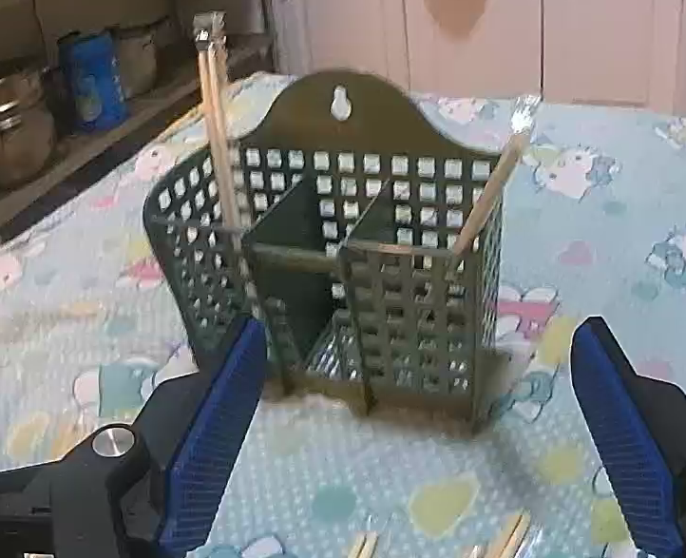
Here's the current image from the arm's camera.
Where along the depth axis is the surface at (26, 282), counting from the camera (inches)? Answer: Maybe 17.6in.
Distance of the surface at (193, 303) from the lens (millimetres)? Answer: Roughly 324mm.
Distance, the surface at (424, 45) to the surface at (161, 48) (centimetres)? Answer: They're about 82.2cm apart.
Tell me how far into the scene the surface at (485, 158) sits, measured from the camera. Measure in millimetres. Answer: Close to 279mm.
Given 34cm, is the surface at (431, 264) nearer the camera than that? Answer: Yes.
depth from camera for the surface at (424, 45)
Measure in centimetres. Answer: Somewhere near 160.8cm.
